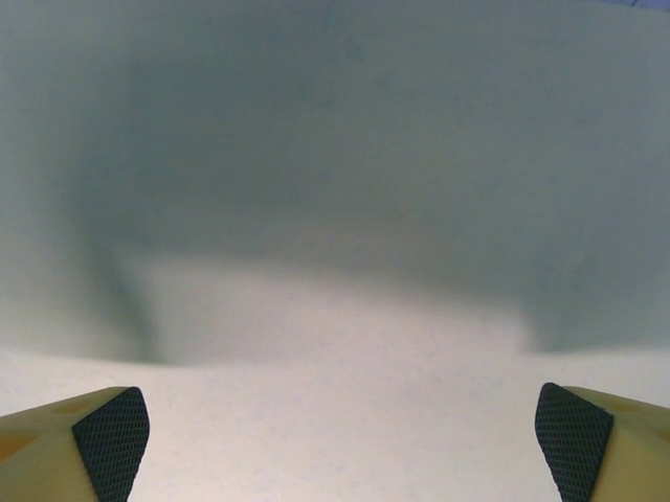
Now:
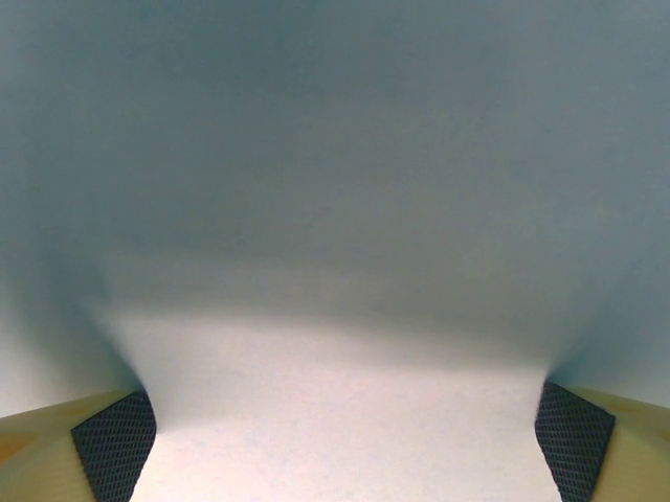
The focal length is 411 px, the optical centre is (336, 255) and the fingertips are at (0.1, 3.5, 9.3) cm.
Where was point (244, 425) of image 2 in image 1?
[252, 399]
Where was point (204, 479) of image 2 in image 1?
[214, 450]
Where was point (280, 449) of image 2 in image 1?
[282, 423]
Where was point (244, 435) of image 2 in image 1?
[252, 409]
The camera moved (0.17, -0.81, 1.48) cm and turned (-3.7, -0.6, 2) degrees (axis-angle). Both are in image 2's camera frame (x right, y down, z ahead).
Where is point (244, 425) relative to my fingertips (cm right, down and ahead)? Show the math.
In image 1: (252, 399)
Lens distortion: small
Corrected for the turn = (252, 399) rotated by (3.7, 0.6, -2) degrees = (263, 372)
Parallax in y = 372 - 425 = -53 px
Pixels from centre = 372 - 255 = 117 px
Depth = (focal length × move down - pixels from centre × move ahead) / parallax = (411 × (-0.81) - 117 × 1.48) / (-53) = (-332.91 - 173.16) / (-53) = -506.07 / (-53) = 9.5 cm
Right of the camera = (x - centre x) × depth / focal length = (244 - 336) × 9.5 / 411 = -2.1 cm
Down from the camera = (y - centre y) × depth / focal length = (425 - 255) × 9.5 / 411 = 3.9 cm
Offset = (right, down, depth) - fingertips = (-2.1, 3.9, 9.5) - (0.1, 3.5, 9.3) = (-2.2, 0.4, 0.2) cm
Would the fingertips close on that exact spot? maybe
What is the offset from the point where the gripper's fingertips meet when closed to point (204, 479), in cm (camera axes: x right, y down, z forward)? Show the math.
In image 1: (214, 450)
Lens distortion: small
Corrected for the turn = (214, 450) rotated by (3.7, 0.6, -2) degrees = (228, 422)
Parallax in y = 422 - 479 = -57 px
Pixels from centre = 422 - 255 = 167 px
Depth = (focal length × move down - pixels from centre × move ahead) / parallax = (411 × (-0.81) - 167 × 1.48) / (-57) = (-332.91 - 247.16) / (-57) = -580.07 / (-57) = 10.2 cm
Right of the camera = (x - centre x) × depth / focal length = (204 - 336) × 10.2 / 411 = -3.3 cm
Down from the camera = (y - centre y) × depth / focal length = (479 - 255) × 10.2 / 411 = 5.6 cm
Offset = (right, down, depth) - fingertips = (-3.3, 5.6, 10.2) - (0.1, 3.5, 9.3) = (-3.4, 2.1, 0.9) cm
Would the fingertips close on that exact spot? no
